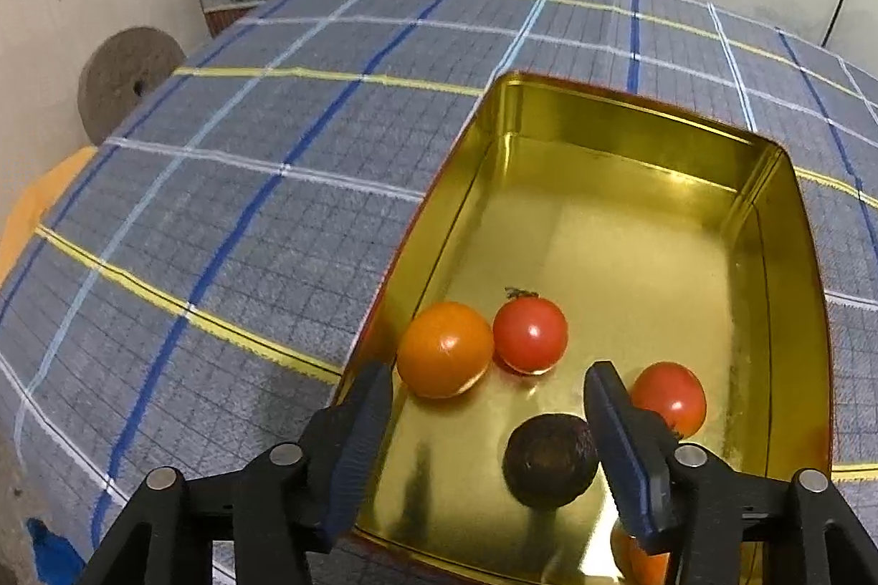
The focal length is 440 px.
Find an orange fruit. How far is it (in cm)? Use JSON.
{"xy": [446, 346], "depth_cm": 15.7}
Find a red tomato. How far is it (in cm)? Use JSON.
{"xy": [664, 388], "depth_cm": 15.0}
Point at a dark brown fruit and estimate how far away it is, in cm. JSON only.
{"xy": [549, 459], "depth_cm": 14.0}
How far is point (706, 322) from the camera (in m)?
0.196
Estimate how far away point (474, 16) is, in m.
0.386
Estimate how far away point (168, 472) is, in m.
0.062
